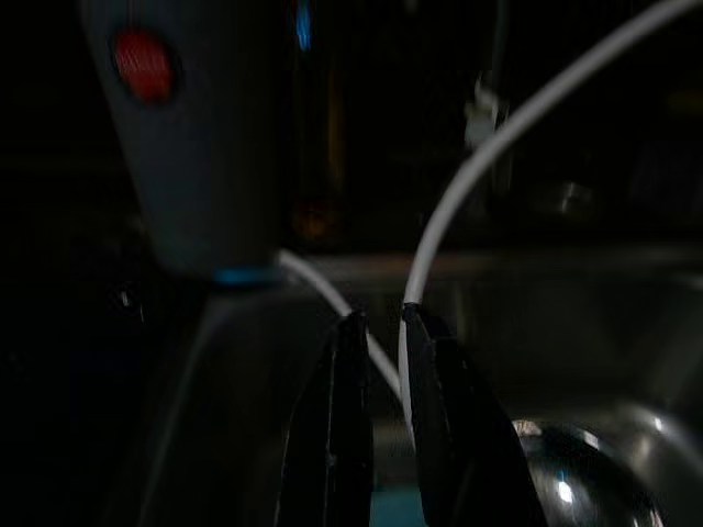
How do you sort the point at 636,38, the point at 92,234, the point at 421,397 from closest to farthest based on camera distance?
the point at 421,397 < the point at 636,38 < the point at 92,234

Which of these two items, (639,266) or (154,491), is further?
(639,266)

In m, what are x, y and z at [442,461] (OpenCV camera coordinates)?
(0.014, 0.032, 0.069)

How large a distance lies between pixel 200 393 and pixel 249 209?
0.463 ft

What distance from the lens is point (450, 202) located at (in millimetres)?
275

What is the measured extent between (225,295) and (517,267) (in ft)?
0.84

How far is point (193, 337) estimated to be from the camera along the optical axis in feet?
1.11

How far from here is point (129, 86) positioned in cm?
26.3

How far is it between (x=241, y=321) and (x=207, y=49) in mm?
203

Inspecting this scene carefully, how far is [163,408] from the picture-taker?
0.29 meters

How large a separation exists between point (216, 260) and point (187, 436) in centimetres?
12.4

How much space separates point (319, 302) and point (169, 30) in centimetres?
23.1

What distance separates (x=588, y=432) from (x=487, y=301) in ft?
0.53

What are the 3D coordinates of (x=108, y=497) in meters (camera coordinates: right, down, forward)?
(-0.127, 0.124, 0.230)

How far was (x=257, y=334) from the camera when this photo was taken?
1.228 feet

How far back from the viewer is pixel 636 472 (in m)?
0.41

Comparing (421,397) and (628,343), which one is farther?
(628,343)

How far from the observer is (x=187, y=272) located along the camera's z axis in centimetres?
32.2

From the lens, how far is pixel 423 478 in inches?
2.98

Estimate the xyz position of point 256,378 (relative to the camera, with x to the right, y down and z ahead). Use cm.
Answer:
(-8.1, 10.1, 37.6)

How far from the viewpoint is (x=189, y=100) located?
27.4cm

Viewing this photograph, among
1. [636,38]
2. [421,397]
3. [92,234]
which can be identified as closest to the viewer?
[421,397]

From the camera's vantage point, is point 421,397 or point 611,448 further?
point 611,448
